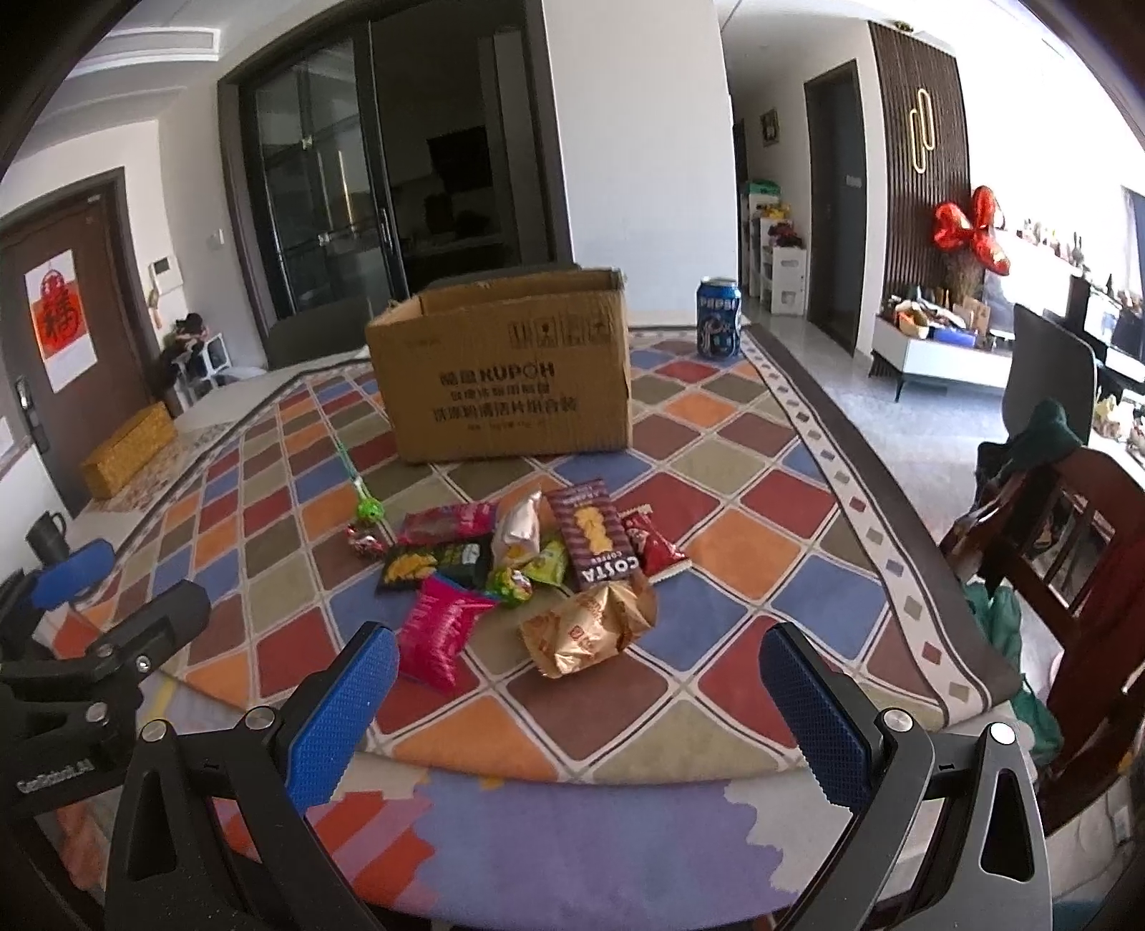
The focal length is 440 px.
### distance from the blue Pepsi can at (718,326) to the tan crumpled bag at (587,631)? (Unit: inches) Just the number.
18.8

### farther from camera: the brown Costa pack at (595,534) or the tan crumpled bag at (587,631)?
brown Costa pack

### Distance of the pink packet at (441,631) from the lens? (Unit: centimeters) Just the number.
23.4

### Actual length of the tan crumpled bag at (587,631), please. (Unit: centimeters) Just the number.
7.2

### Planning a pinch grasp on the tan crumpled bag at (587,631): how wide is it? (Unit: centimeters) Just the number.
3.9

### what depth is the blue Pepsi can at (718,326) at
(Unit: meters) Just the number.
0.545

